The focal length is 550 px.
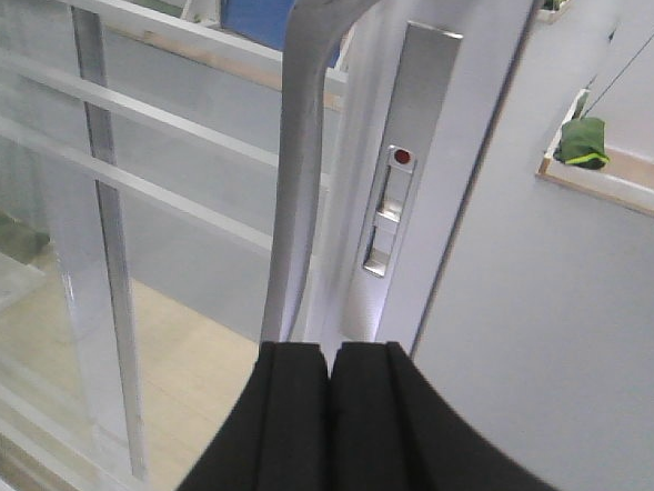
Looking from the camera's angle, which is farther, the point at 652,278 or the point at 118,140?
the point at 652,278

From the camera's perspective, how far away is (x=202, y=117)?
0.357 m

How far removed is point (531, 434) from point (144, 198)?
118.5 centimetres

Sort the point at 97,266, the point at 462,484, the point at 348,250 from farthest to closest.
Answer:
the point at 97,266, the point at 348,250, the point at 462,484

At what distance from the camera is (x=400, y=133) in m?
0.310

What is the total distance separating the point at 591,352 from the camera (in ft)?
5.096

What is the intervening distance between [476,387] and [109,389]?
3.254 ft

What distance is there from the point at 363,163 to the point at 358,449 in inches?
10.50

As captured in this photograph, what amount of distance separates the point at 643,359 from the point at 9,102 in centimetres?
164.5

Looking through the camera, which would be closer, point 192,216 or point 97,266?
point 192,216

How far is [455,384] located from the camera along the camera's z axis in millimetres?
1413

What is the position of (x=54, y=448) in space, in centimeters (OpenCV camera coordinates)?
(-42.3, 31.5, 87.2)

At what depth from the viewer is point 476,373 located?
4.759 ft

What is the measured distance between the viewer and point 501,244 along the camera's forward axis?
1914mm

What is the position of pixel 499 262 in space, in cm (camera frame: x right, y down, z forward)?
(57.3, 5.7, 183.4)

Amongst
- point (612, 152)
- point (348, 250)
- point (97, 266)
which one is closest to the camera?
point (348, 250)

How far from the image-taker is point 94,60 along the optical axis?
0.392m

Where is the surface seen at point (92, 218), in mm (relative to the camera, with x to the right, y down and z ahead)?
(-209, -24, 496)

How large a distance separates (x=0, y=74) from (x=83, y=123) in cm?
9.1

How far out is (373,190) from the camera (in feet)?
1.123

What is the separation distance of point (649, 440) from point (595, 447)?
15.0 centimetres

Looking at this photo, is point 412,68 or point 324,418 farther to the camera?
point 412,68

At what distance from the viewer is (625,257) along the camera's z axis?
1930 millimetres
